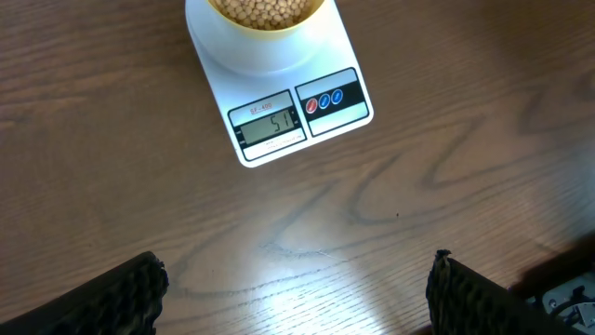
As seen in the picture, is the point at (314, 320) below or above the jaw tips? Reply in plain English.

The point at (314, 320) appears below the jaw tips in the picture.

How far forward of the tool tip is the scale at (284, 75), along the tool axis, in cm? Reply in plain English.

Ignoring sideways offset, the scale at (284, 75) is ahead of the fingertips along the tool axis by 24.6cm.

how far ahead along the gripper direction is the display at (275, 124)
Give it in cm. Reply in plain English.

The approach-axis offset between the TCP and the display at (275, 124) is 22.9cm.

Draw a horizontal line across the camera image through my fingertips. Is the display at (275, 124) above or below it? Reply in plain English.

In the camera image, the display at (275, 124) is above the fingertips.

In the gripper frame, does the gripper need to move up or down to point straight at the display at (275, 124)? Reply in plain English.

In the tool frame, pointing straight at the display at (275, 124) requires the gripper to move down.

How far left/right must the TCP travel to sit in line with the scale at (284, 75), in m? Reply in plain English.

The arm's lateral step to align the jaws with the scale at (284, 75) is 0.016m left.

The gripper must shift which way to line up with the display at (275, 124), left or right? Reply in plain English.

Relative to the end effector, the display at (275, 124) falls on the left.

